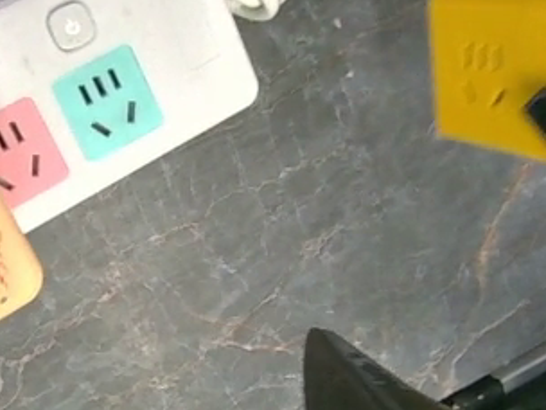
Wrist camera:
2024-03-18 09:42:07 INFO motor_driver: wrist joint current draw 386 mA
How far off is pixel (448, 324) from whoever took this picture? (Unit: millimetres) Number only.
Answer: 439
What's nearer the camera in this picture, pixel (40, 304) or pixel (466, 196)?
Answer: pixel (40, 304)
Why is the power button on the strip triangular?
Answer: It's actually a rounded square
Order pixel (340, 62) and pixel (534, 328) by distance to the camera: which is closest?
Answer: pixel (340, 62)
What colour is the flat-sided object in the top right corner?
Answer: Bright yellow
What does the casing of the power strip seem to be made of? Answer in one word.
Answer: Plastic
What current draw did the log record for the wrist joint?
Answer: The log recorded a wrist joint current draw of 386 mA.
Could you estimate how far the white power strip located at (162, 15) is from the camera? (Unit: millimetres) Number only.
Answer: 292
